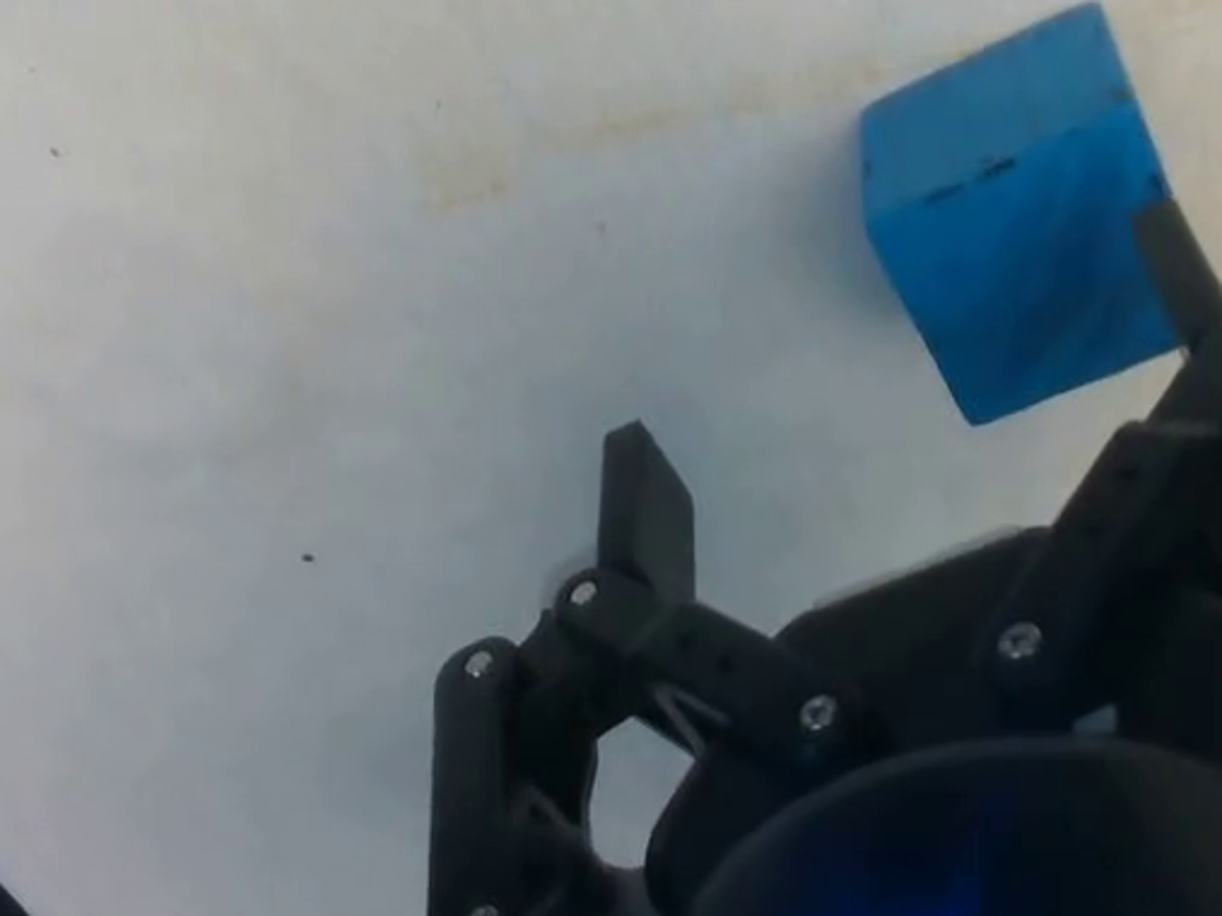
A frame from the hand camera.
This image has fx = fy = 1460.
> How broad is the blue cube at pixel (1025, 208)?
My estimate is 4.8 centimeters.
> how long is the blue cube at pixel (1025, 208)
Around 6.8 centimeters, longest side.
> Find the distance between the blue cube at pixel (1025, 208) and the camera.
Depth: 25.0 centimeters.
